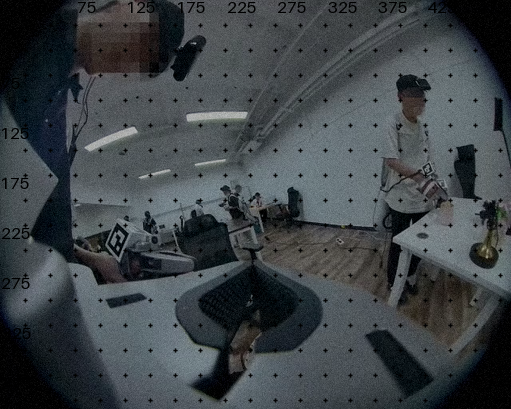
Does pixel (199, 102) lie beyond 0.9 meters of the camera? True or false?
True.
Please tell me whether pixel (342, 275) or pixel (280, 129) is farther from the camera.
Pixel (280, 129).
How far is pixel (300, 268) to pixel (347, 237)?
1.06 meters.
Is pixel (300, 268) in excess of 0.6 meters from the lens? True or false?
True.
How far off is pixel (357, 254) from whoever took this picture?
1.29 meters.
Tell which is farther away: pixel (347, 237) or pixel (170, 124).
Pixel (170, 124).
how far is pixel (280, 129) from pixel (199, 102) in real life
2.15 meters.
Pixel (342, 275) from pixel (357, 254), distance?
0.46 meters.
